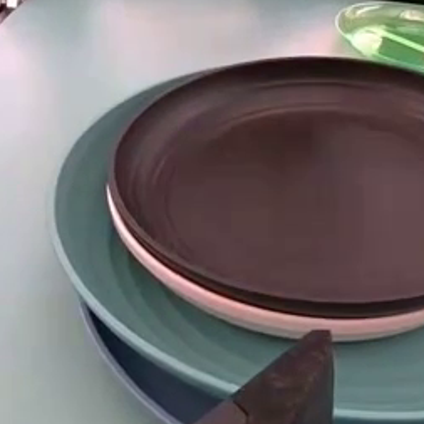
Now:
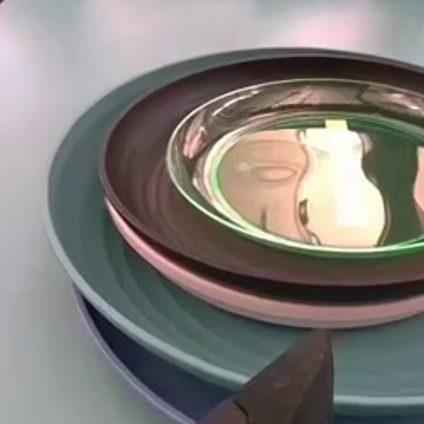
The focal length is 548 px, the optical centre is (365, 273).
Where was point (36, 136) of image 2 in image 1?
[41, 147]
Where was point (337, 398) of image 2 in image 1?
[338, 410]
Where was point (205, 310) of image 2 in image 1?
[208, 322]
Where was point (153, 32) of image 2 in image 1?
[158, 44]
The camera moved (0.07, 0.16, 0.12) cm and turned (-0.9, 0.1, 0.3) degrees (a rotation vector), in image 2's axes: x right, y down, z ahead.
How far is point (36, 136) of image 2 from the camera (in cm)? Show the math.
In image 1: (41, 147)
Lens distortion: too large to triangulate
Depth by eye ≈ 31.0 cm
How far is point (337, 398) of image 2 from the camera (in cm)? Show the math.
In image 1: (338, 410)
Lens distortion: small
With the camera's turn undone = (338, 410) rotated by (0.9, -0.1, -0.3) degrees = (338, 401)
Parallax in y = 401 - 398 = 3 px, too small to triangulate
Depth by eye ≈ 16.4 cm
